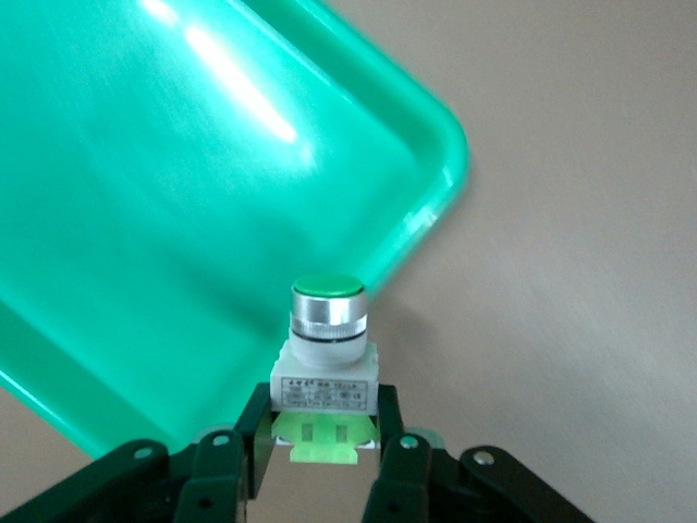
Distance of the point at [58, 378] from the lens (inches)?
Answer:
About 9.0 in from the camera.
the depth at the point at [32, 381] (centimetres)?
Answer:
Estimated at 22.1 cm.
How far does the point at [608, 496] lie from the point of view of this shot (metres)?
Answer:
The camera is 0.234 m from the point at [608, 496].
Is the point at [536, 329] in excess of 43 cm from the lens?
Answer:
No.
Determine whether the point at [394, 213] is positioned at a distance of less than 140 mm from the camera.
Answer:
No.
